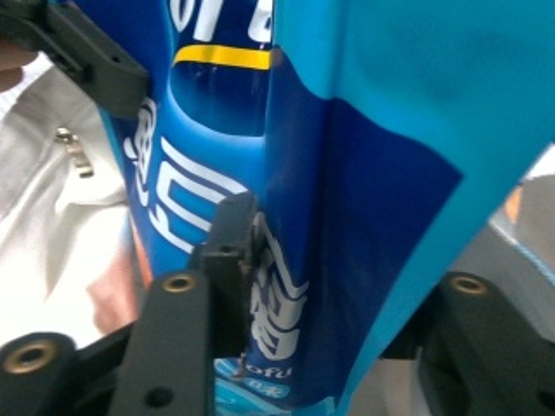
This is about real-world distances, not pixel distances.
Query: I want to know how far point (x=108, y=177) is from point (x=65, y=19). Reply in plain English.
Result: Point (x=108, y=177) and point (x=65, y=19) are 11.8 centimetres apart.
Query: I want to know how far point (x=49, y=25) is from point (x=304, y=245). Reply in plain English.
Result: Point (x=49, y=25) and point (x=304, y=245) are 12.1 centimetres apart.
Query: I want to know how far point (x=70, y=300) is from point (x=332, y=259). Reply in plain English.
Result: Point (x=70, y=300) and point (x=332, y=259) are 14.5 centimetres apart.
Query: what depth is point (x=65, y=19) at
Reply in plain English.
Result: Point (x=65, y=19) has a depth from the camera of 12.3 centimetres.
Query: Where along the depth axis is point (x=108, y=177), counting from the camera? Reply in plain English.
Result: Point (x=108, y=177) is at a depth of 22.7 centimetres.
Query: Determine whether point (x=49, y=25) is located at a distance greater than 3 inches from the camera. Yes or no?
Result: yes
